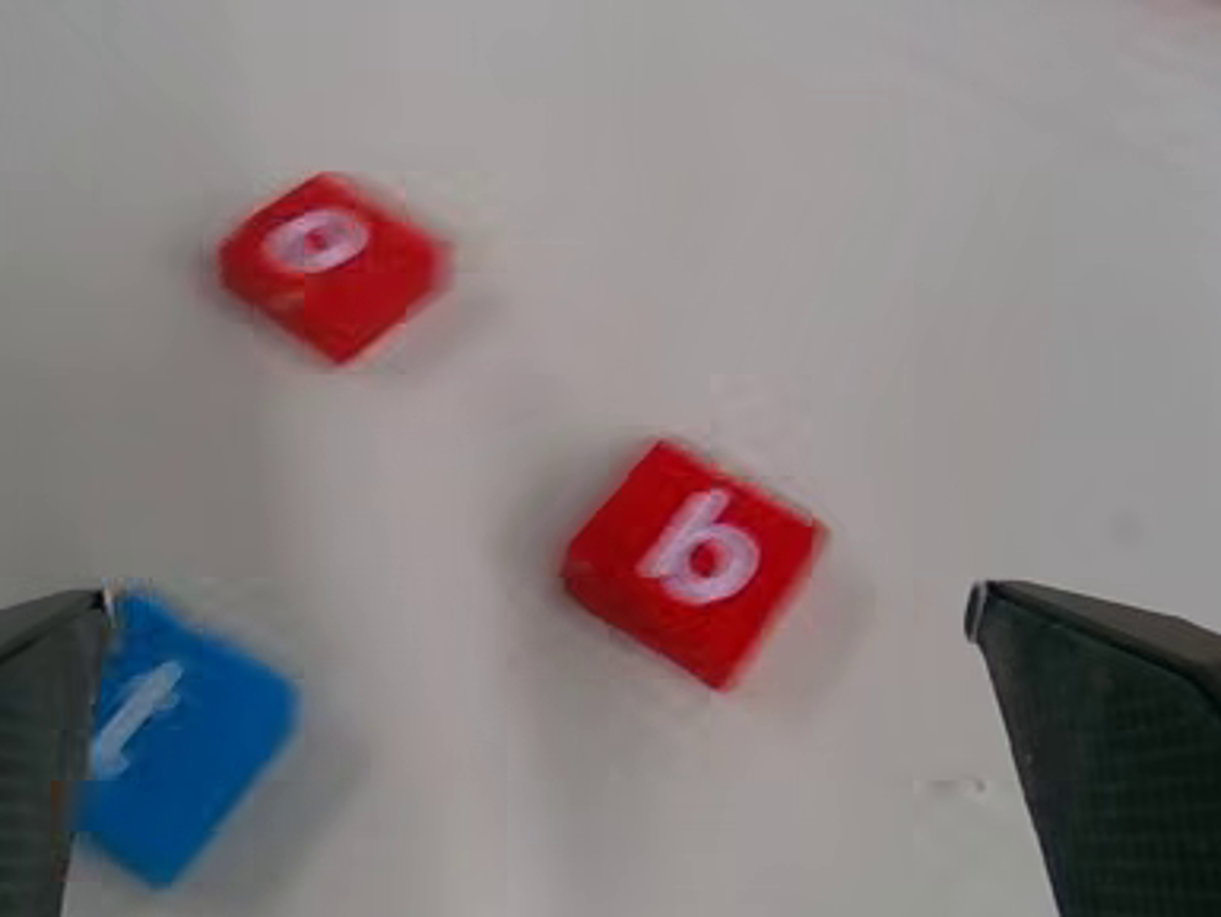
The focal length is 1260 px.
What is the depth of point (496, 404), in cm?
20.6
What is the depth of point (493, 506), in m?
0.20
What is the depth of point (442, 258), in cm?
22.0
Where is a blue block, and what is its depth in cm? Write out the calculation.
Position in the image: (195, 715)
Endpoints: (96, 838), (221, 639)
Apparent size = sqrt((221 - 96)^2 + (838 - 639)^2) = 235 px
True size: about 3.1 cm
Distance from the camera = focal length * true size / apparent size = 1260 * 3.1 / 235 = 16.6 cm
